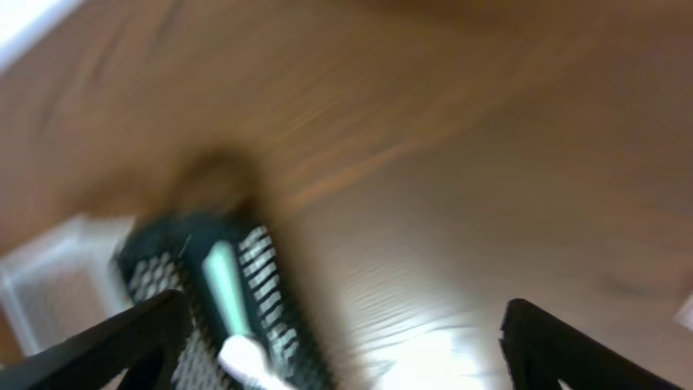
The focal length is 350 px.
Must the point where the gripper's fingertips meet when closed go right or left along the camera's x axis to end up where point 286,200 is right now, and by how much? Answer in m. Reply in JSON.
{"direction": "left", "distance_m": 0.061}

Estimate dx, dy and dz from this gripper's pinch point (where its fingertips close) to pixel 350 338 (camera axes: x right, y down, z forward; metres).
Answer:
(0.008, 0.120, 0.280)

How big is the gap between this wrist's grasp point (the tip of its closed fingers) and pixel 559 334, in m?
0.05

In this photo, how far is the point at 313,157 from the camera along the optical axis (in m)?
0.37

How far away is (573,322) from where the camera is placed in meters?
0.33

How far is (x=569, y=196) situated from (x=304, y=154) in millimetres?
257

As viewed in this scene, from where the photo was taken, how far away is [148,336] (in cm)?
8.0

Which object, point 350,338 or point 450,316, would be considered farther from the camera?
point 350,338

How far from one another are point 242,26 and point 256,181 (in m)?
0.17

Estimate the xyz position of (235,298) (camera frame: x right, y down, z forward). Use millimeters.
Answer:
(-119, 116, 387)

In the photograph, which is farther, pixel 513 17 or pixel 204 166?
pixel 204 166

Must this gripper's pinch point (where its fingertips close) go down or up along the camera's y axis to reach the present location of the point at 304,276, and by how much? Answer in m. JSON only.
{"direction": "down", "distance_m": 0.056}

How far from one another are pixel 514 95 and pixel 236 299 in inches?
13.84

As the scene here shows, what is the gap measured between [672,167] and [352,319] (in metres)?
0.33

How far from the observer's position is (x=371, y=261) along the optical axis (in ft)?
1.20

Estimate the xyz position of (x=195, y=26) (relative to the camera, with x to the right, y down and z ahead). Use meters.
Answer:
(-0.165, -0.187, 0.390)

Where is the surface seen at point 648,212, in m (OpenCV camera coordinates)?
(0.269, 0.017, 0.307)

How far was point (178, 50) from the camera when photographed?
0.40 metres

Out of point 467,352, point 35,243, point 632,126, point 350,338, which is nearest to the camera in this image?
point 632,126

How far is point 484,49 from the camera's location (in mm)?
327

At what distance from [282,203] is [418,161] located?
0.494 feet

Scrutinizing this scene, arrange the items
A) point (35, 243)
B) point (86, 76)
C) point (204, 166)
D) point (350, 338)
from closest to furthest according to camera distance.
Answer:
point (350, 338), point (204, 166), point (86, 76), point (35, 243)

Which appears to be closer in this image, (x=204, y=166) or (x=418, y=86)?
(x=418, y=86)

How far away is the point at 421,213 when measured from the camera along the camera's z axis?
350 millimetres

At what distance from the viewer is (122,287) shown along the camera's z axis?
0.36 m

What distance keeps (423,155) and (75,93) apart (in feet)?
1.41

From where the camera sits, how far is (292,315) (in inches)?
15.00
